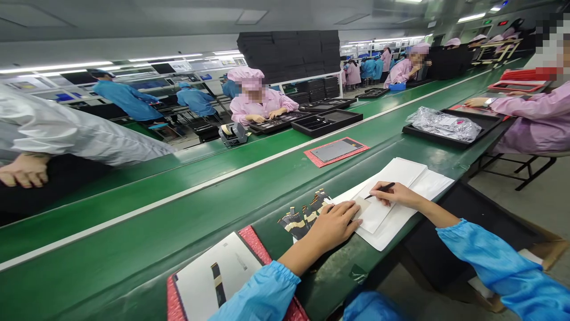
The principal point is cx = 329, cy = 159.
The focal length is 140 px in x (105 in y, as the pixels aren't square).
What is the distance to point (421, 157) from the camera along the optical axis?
0.581 metres

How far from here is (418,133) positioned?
0.723m

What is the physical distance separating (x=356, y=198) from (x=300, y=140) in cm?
66.2

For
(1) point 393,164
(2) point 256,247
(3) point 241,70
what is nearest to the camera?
(2) point 256,247

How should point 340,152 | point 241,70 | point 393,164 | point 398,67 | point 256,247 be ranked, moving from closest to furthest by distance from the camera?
point 256,247 → point 393,164 → point 340,152 → point 241,70 → point 398,67

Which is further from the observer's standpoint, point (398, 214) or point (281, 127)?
point (281, 127)

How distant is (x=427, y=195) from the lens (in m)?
0.431

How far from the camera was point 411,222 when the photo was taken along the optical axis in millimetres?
370

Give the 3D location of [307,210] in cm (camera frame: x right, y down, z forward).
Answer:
(-6.8, 20.7, 42.5)

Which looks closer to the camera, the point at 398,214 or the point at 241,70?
the point at 398,214

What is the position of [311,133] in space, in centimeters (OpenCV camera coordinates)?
(-10.5, -20.4, 82.6)

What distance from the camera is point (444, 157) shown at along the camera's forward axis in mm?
566

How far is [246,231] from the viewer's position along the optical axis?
389 mm

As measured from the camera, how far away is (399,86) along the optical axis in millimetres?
1554

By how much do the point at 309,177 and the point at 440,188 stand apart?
449 millimetres

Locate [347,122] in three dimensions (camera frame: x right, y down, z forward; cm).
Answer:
(12.1, -32.6, 92.3)

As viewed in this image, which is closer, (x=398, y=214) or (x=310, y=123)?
(x=398, y=214)

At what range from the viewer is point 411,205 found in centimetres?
33.9

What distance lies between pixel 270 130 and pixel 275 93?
49.6 centimetres

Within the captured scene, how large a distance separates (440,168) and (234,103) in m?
1.463

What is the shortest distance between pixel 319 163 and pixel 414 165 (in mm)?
374

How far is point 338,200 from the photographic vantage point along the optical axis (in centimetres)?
43.4

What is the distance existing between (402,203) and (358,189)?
0.148 meters
